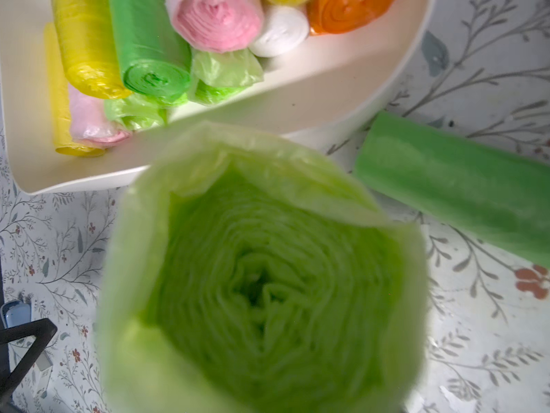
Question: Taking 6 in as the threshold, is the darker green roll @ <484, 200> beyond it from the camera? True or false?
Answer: False.

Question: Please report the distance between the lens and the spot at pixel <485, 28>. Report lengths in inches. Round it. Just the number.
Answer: 5

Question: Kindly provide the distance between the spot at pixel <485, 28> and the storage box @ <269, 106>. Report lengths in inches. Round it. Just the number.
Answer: 5

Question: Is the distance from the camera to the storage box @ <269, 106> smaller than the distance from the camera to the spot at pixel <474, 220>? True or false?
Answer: False.

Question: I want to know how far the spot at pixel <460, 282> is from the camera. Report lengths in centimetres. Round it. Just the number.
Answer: 15

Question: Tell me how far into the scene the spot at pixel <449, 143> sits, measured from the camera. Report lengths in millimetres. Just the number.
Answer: 118

